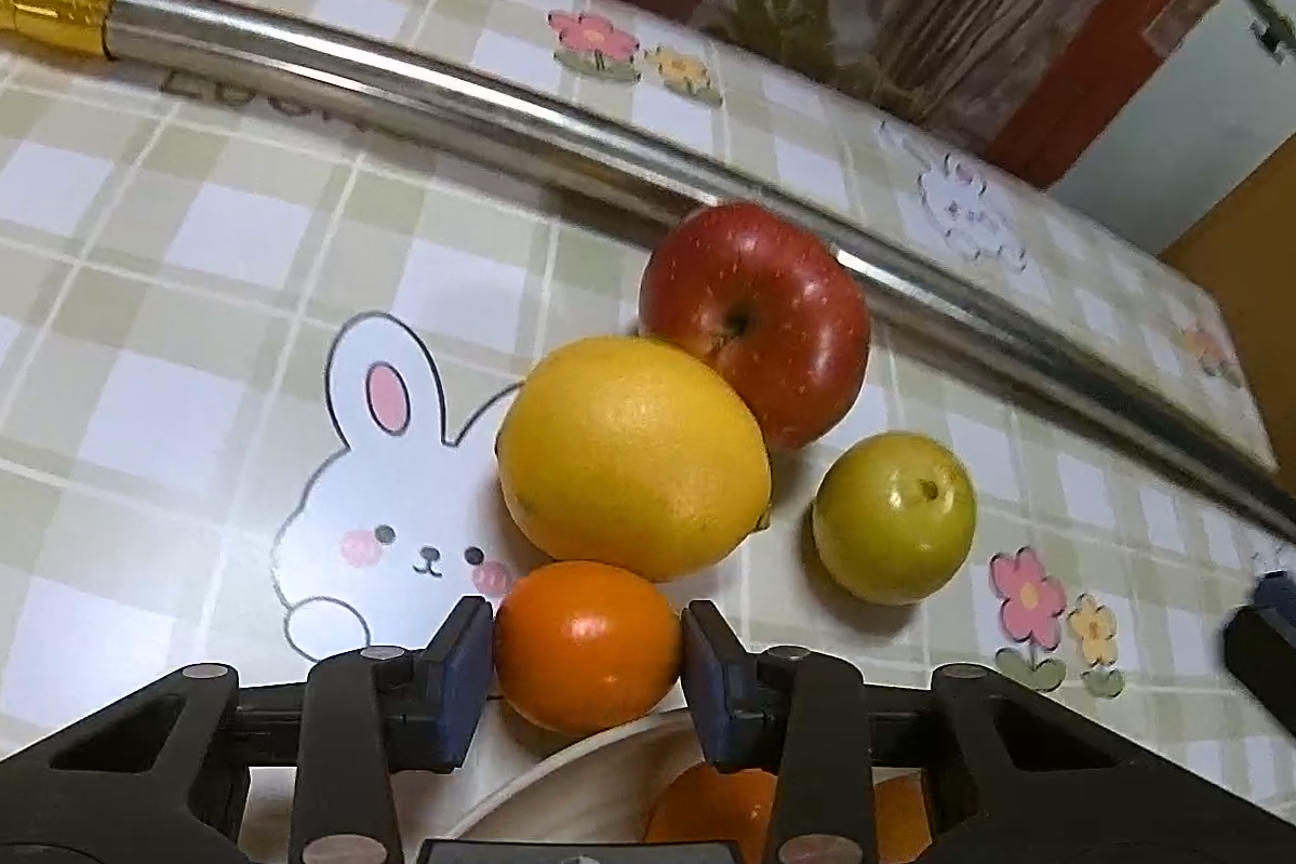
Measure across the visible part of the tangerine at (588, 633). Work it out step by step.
Physical span ≈ 3.3 cm
Endpoints: (588, 562), (588, 733)
Span in pixels = 733 - 562 = 171 px
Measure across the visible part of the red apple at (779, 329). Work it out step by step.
Physical span ≈ 6.4 cm
Endpoints: (671, 232), (855, 397)
Span in pixels = √((855 - 671)² + (397 - 232)²) = 247 px
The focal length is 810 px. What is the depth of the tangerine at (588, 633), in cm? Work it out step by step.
Depth = focal length × physical span / span in pixels = 810 × 3.3 / 171 = 15.6 cm
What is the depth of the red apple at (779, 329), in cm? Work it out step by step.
Depth = focal length × physical span / span in pixels = 810 × 6.4 / 247 = 21.0 cm
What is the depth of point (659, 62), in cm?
32.8
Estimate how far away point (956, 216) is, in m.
0.36
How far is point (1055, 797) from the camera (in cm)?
6.1
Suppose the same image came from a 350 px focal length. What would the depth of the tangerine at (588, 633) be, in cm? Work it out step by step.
Depth = focal length × physical span / span in pixels = 350 × 3.3 / 171 = 6.8 cm
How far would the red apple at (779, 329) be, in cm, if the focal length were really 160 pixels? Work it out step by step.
Depth = focal length × physical span / span in pixels = 160 × 6.4 / 247 = 4.1 cm
